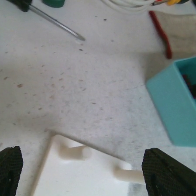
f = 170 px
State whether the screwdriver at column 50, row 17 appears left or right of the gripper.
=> left
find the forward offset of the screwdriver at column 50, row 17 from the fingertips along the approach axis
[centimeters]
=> roughly 23.5 centimeters
